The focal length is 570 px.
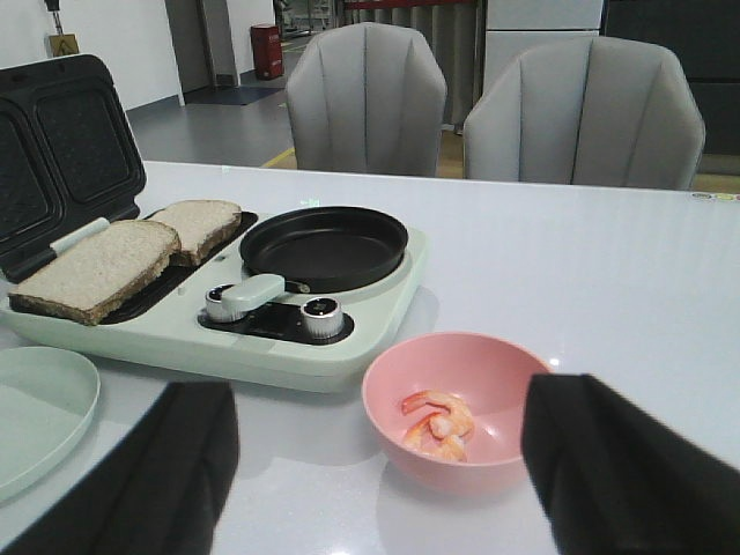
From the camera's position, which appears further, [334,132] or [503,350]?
[334,132]

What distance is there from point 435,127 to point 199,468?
1.712 metres

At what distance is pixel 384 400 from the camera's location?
408mm

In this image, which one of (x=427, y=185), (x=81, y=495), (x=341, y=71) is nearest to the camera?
(x=81, y=495)

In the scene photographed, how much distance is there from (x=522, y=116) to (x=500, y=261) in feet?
2.451

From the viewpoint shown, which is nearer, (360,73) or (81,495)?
(81,495)

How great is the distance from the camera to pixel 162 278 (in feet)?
1.770

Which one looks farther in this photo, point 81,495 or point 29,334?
point 29,334

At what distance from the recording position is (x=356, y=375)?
0.428 metres

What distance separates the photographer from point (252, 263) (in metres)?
0.532

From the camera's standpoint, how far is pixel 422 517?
36.3 cm

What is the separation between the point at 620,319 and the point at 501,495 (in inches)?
10.10

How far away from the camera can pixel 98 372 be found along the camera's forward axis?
1.668ft

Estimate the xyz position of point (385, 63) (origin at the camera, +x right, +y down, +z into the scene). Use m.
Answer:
(0.058, -0.627, 1.781)

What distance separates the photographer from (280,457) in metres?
0.412

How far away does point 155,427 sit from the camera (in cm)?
8.7

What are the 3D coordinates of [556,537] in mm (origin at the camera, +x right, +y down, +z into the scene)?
(29, 42, 89)

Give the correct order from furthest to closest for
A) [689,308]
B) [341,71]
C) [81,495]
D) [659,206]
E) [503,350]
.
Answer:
[341,71]
[659,206]
[689,308]
[503,350]
[81,495]

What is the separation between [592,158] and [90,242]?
1088 mm

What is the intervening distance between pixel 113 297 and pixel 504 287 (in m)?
0.385

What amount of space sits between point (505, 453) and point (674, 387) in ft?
0.560

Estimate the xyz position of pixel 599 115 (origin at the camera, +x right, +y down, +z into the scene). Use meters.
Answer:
(0.513, -0.329, 1.265)

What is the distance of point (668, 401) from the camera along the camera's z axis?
448 mm
